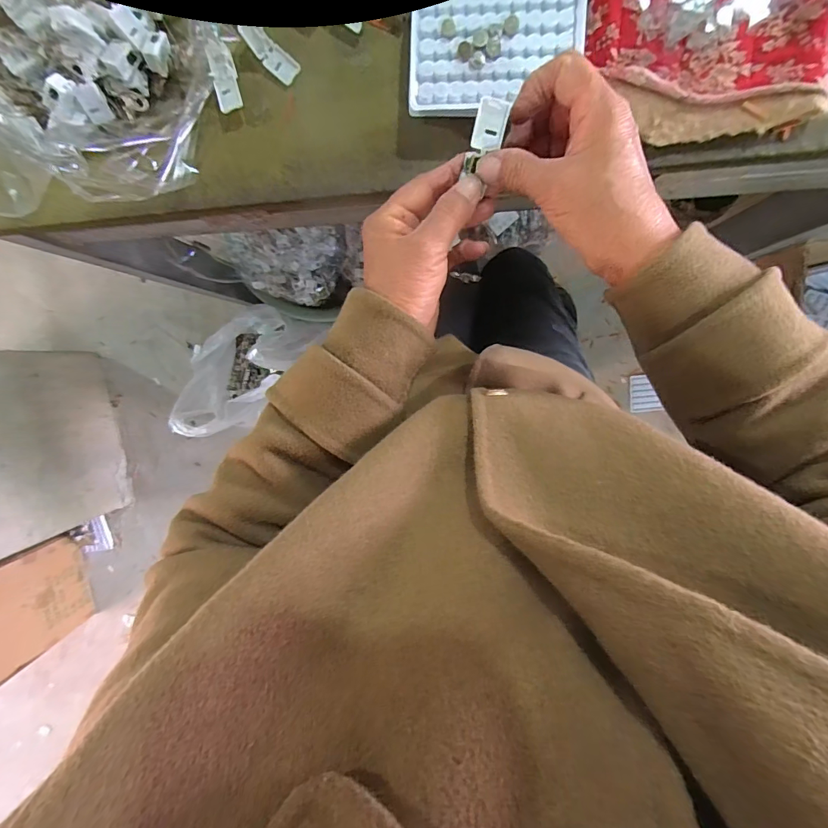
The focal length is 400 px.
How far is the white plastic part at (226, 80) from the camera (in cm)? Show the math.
Opposite edges: (215, 37), (232, 112)
Real size ≈ 6.5 cm
Size in the image = √((232 − 215)² + (112 − 37)²) = 77 px
Distance = focal length × real size ÷ size in the image = 400 × 6.5 ÷ 77 = 33.8 cm
